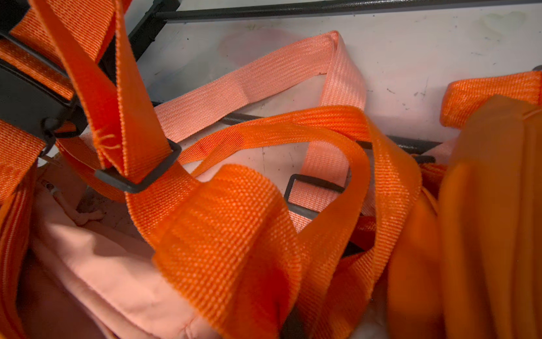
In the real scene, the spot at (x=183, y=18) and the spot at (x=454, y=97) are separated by 0.424 meters, point to point.
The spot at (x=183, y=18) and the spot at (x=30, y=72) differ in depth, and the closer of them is the spot at (x=30, y=72).
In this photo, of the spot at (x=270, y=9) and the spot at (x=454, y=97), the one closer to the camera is the spot at (x=454, y=97).
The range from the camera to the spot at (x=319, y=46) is 0.230 meters.
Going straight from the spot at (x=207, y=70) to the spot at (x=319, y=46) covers 0.169 meters.
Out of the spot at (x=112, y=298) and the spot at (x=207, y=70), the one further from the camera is the spot at (x=207, y=70).
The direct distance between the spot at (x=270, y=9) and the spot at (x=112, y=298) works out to 0.364 meters.
